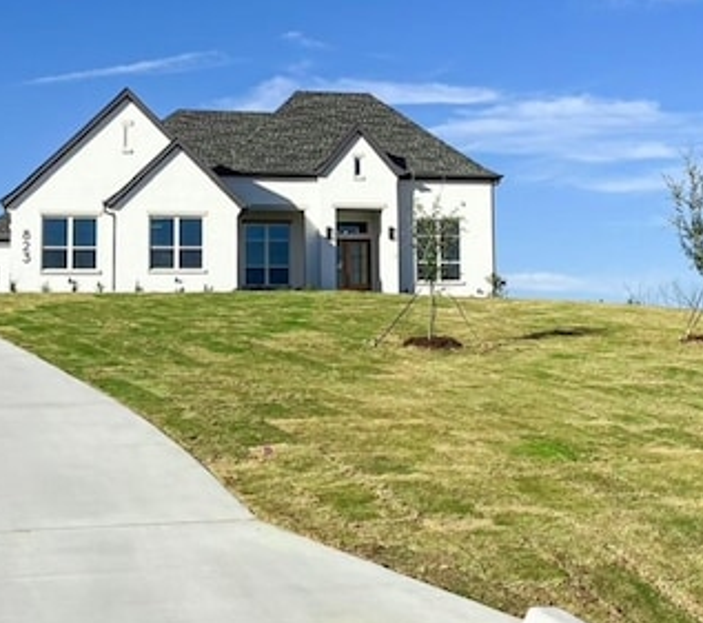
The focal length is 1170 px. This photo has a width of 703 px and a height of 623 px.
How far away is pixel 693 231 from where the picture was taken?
21095 mm

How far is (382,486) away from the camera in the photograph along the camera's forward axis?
9.38 metres

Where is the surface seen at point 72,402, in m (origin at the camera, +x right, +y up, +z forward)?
(-3.08, -1.01, 12.82)

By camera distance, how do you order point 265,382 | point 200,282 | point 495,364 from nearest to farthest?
point 265,382 → point 495,364 → point 200,282

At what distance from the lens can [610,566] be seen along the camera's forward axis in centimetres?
786

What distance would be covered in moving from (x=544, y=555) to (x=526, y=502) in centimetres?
118

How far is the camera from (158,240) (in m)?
34.3

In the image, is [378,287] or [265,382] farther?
[378,287]

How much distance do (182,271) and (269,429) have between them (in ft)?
76.5

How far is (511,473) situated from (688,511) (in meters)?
1.49

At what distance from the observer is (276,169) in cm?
3633

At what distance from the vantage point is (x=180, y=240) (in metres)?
34.3

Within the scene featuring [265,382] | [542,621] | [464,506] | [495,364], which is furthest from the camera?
[495,364]

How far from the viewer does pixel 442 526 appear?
8441mm

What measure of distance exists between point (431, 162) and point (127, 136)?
9996mm

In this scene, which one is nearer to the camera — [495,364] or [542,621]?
[542,621]

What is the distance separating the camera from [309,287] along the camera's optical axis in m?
36.7

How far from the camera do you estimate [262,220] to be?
36.7 meters

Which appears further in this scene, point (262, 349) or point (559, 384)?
point (262, 349)

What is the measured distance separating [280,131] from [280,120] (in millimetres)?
1016

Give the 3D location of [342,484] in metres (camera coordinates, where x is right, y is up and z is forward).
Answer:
(-0.08, -1.37, 9.46)

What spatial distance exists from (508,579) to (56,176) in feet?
94.3

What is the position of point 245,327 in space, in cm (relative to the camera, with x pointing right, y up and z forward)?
(-192, -28, 2110)
